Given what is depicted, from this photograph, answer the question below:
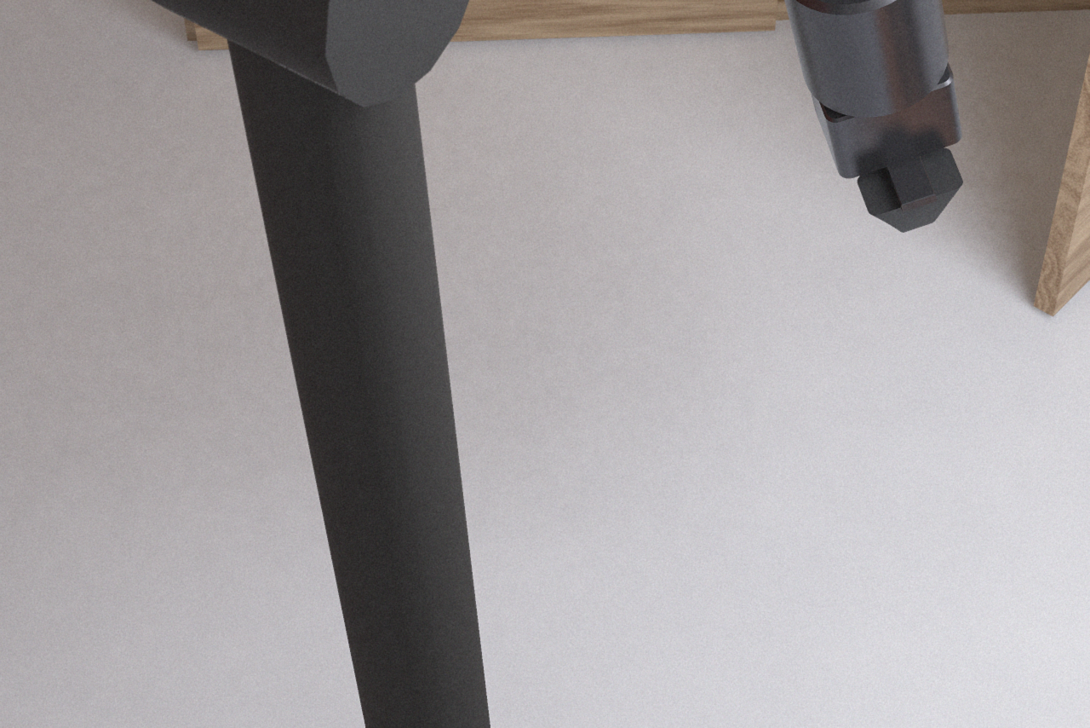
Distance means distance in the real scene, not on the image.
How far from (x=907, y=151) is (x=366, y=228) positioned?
42.6 centimetres

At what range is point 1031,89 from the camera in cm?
147.0

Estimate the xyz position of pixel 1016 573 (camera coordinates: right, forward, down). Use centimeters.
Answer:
(25.9, 119.0, 11.5)

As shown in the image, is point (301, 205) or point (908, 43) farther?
point (908, 43)

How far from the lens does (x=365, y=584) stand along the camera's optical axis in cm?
73.3

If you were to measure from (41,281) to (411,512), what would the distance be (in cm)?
71.1

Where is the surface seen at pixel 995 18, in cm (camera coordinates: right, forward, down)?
(31.7, 152.4, -24.3)

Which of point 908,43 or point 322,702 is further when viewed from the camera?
point 322,702

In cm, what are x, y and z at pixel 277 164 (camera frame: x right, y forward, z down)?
(-7.2, 58.6, -5.4)

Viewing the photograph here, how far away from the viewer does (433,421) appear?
678 mm

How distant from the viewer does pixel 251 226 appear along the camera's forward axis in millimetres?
1384

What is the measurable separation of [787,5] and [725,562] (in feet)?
1.29

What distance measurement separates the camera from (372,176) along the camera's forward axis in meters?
0.59

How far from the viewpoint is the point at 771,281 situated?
134.6 cm

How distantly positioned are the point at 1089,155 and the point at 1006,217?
0.16m

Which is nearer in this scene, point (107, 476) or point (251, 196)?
point (107, 476)

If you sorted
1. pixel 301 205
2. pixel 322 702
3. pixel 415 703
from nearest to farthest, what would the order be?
pixel 301 205 → pixel 415 703 → pixel 322 702

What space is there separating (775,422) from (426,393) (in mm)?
625

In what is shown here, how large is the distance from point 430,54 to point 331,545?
9.03 inches

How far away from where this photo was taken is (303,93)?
1.840 ft

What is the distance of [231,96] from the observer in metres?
1.47

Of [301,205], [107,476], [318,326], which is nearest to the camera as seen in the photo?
[301,205]

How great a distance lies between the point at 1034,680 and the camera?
3.744 feet
